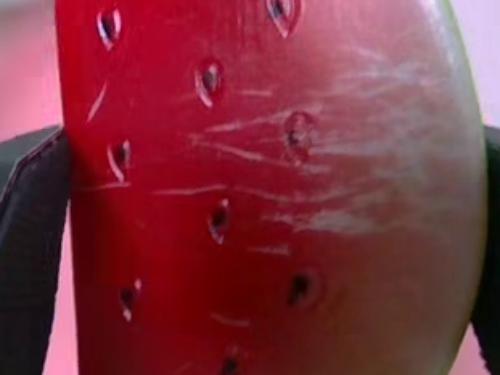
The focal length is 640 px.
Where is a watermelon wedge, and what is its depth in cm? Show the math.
Pixel: (272, 119)
Opposite edges: (68, 133), (477, 103)
Span in pixels = √((477 − 68)² + (133 − 103)²) = 410 px
Actual span ≈ 5.5 cm
Depth = focal length × actual span ÷ span in pixels = 640 × 5.5 ÷ 410 = 8.6 cm
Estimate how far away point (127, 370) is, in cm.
9.0
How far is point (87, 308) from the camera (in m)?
0.093
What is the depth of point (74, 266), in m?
0.094
